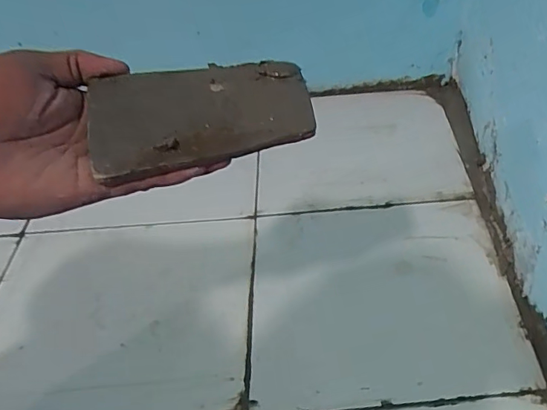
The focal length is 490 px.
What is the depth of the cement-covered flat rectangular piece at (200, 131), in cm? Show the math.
Edges: (87, 137), (306, 86)
Real size: about 14.8 cm
Size in pixels = sqrt((306 - 87)^2 + (137 - 86)^2) = 225 px
Distance = focal length * real size / size in pixels = 490 * 14.8 / 225 = 32.2 cm
